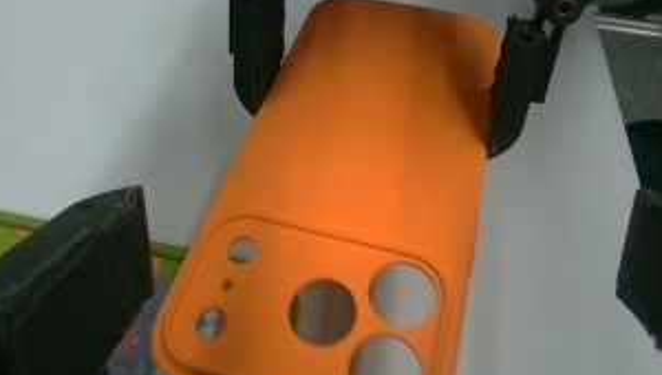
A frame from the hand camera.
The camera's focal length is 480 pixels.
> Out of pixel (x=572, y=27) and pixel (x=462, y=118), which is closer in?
pixel (x=462, y=118)
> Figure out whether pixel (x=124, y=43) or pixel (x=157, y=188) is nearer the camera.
pixel (x=157, y=188)
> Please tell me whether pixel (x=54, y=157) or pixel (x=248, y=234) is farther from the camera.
pixel (x=54, y=157)
